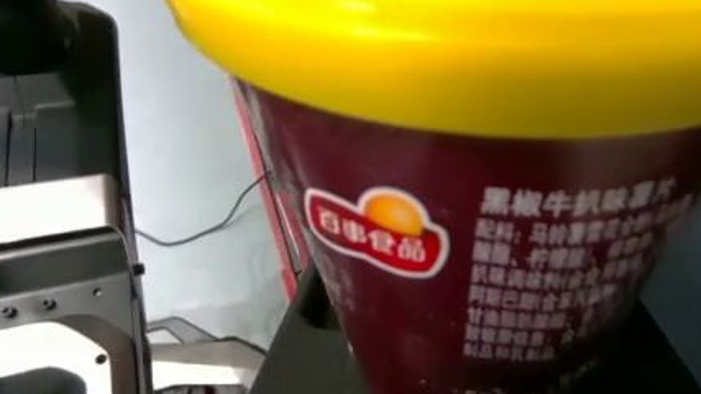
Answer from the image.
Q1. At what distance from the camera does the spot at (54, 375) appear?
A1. Around 38.8 centimetres.

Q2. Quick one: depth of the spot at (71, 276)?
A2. About 44.0 centimetres from the camera.

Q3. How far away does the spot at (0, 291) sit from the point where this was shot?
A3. 43.1 centimetres.

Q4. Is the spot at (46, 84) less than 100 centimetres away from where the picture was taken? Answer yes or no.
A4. Yes.

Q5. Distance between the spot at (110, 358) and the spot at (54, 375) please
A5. 3.4 centimetres

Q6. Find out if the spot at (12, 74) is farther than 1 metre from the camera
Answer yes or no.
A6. No.

